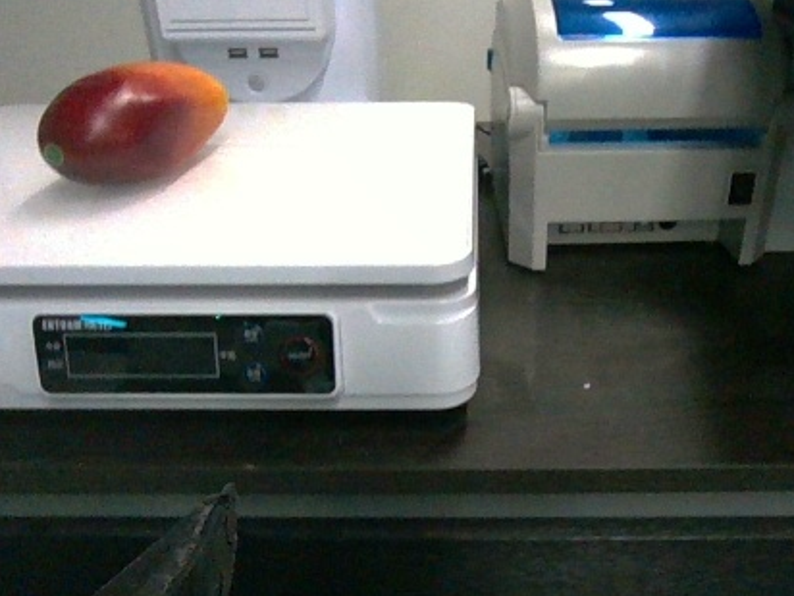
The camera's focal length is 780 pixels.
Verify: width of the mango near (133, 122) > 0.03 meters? Yes
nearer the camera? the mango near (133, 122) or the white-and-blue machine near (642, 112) The mango, I think.
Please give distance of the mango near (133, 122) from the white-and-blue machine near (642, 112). Roughly 287 millimeters.
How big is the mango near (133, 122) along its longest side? Around 99 millimeters, longest side.
